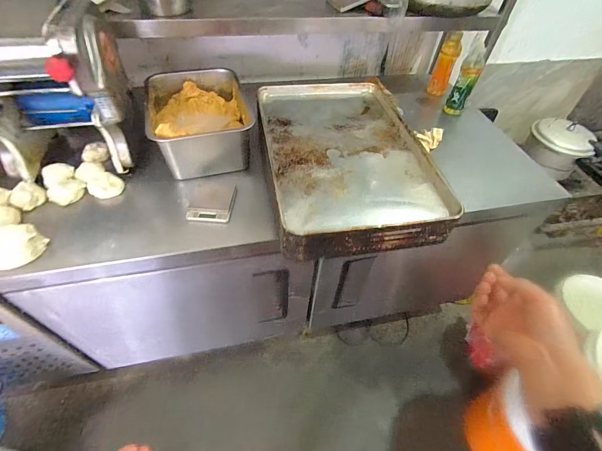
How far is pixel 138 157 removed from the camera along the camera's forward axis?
881 millimetres

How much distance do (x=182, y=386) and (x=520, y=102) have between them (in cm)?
212.7

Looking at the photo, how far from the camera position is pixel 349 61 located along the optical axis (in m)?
1.290

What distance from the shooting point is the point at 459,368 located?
1.352 metres

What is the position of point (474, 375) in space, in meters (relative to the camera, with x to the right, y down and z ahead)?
(0.726, 0.632, 1.317)

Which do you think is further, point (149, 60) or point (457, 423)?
point (457, 423)

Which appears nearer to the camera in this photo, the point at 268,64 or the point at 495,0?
the point at 495,0

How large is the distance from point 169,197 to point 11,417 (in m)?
1.033

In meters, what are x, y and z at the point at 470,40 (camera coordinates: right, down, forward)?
(0.722, -0.785, 1.334)

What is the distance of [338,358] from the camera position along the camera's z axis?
54.84 inches

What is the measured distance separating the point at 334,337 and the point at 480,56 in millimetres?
1213

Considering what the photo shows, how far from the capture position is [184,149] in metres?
0.791

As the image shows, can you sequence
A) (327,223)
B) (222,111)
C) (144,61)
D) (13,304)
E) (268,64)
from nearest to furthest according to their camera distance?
(327,223) < (13,304) < (222,111) < (144,61) < (268,64)

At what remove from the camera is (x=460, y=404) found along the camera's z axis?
4.278ft

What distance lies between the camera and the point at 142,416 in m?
1.154

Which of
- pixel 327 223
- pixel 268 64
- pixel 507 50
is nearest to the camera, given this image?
pixel 327 223

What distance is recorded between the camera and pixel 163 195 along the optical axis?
37.94 inches

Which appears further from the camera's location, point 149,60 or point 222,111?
point 149,60

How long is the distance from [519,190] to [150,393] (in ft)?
4.803

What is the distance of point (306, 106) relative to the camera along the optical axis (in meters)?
1.017

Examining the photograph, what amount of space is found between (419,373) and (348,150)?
43.03 inches

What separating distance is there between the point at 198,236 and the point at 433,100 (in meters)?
1.054

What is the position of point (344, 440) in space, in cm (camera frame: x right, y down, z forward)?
(17.6, 87.5, 127.8)
